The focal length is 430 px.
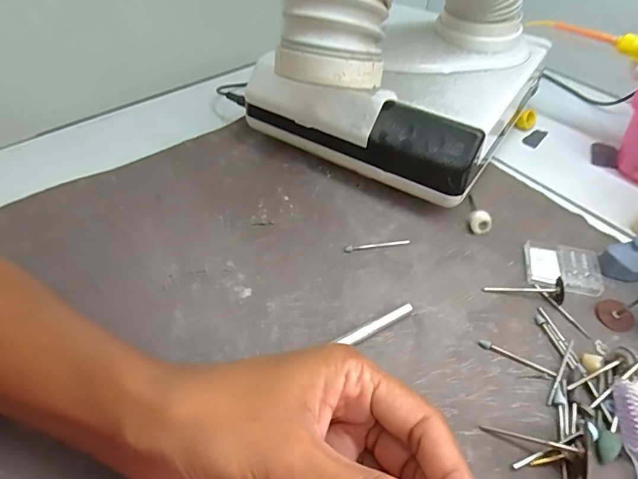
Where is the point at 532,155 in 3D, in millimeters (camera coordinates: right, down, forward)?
(192, -75, 382)

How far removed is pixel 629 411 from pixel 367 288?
148 millimetres

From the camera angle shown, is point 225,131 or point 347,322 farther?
point 225,131

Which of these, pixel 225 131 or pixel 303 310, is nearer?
pixel 303 310

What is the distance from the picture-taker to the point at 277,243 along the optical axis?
12.00 inches

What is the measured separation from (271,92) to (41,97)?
0.203 m

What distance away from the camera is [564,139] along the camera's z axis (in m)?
0.394

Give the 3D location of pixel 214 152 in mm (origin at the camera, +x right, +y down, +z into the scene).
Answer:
(-91, -76, 371)

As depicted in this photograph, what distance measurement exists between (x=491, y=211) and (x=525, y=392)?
142mm

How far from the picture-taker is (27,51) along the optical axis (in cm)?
29.5

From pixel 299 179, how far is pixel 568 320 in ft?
0.708

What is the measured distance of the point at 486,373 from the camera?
23.9cm

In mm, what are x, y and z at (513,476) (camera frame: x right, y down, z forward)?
(93, 114, 203)

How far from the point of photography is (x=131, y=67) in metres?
0.396

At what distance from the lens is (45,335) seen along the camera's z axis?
7.67 inches

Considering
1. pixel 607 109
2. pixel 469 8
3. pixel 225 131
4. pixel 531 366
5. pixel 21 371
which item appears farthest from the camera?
pixel 607 109

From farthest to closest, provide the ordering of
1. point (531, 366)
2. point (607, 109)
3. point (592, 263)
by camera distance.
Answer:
1. point (607, 109)
2. point (592, 263)
3. point (531, 366)

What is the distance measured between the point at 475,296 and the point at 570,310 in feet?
0.187

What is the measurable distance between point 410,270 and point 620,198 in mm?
198

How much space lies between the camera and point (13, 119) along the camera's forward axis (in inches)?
15.19

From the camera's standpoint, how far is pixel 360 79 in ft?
0.755

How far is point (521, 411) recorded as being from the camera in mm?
225
